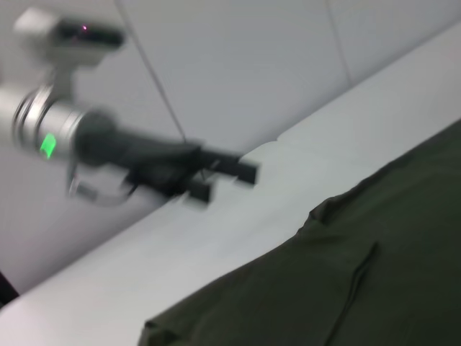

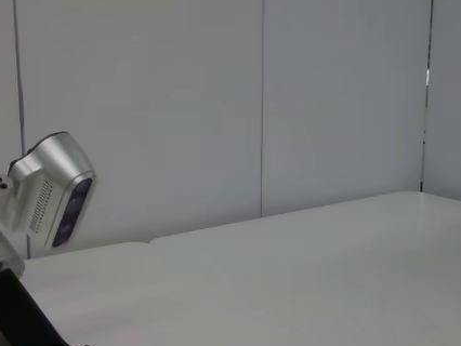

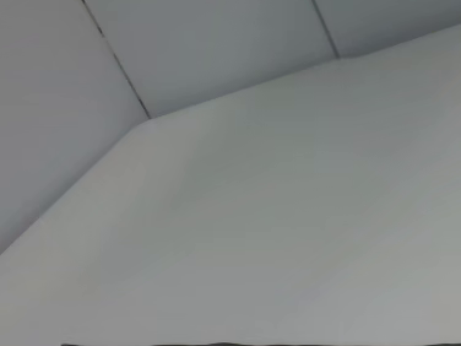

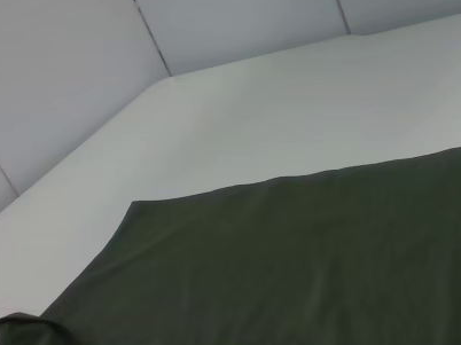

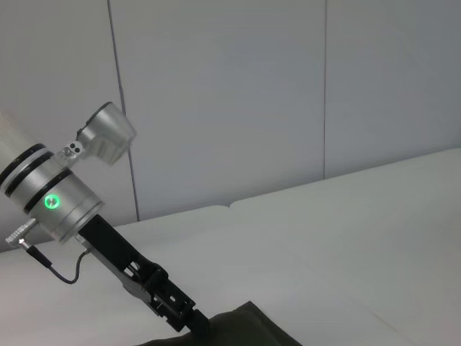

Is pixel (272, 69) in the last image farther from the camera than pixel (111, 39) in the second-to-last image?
No

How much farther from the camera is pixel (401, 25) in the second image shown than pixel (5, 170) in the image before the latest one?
17.5 centimetres

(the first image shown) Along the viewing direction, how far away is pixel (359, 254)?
46.0 centimetres

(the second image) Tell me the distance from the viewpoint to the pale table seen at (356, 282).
77.3 centimetres

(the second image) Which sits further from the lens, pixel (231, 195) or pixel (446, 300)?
Pixel (231, 195)

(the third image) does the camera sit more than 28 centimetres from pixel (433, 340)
Yes

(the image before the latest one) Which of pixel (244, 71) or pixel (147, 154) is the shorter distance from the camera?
Pixel (147, 154)

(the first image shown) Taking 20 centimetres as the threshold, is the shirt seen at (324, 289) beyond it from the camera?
Yes

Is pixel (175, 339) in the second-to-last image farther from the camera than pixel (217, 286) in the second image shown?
No

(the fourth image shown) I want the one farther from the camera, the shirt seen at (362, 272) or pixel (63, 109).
Pixel (63, 109)

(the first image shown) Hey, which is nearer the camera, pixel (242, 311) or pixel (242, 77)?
Pixel (242, 311)

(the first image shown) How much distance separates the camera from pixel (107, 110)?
75.2 centimetres

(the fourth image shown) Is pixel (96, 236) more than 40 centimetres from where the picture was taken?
Yes

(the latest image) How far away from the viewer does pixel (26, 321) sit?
60.2 centimetres

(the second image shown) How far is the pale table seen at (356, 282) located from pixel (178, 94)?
38.6 centimetres

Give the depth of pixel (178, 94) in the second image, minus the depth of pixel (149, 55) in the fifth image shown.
16.4 centimetres

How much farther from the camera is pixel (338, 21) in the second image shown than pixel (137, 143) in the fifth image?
26.1 centimetres

